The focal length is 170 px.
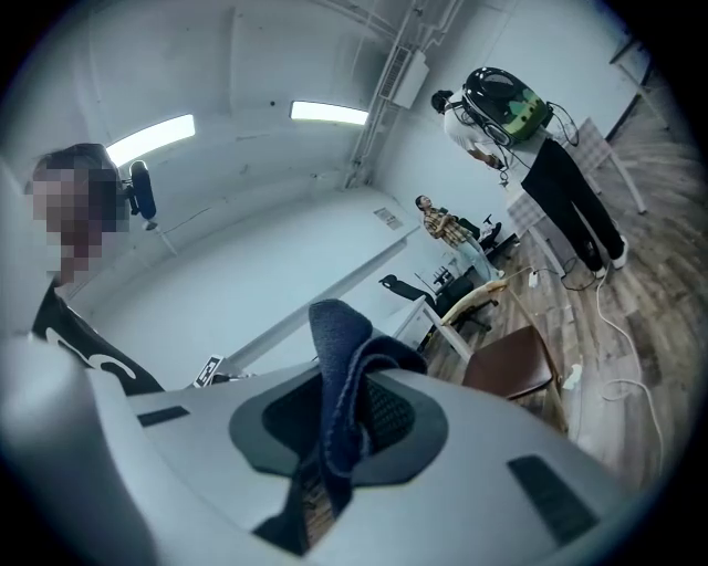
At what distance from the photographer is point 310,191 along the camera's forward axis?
2.636 meters

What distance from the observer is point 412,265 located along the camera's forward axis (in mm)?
2786

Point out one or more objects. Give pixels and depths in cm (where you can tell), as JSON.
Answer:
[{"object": "cloth", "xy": [337, 333], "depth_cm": 9.4}, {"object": "chair", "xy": [510, 364]}]

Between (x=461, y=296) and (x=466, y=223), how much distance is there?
2.048 m

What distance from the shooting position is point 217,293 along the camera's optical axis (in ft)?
5.096

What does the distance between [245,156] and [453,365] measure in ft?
10.710

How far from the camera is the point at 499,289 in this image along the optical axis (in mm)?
551

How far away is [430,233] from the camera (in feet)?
7.012

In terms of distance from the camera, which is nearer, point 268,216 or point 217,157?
point 217,157

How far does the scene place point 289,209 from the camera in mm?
2412

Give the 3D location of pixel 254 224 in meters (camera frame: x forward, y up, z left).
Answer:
(2.093, 0.820, 1.275)

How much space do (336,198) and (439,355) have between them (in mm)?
2969

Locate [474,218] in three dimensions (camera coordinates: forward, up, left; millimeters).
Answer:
(2511, 1195, -2315)

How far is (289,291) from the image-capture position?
1.840 m

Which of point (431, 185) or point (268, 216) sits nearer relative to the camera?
point (268, 216)

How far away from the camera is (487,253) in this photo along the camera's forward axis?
2.408 meters

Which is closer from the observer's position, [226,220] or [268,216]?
[226,220]

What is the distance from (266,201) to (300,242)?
2.751 feet
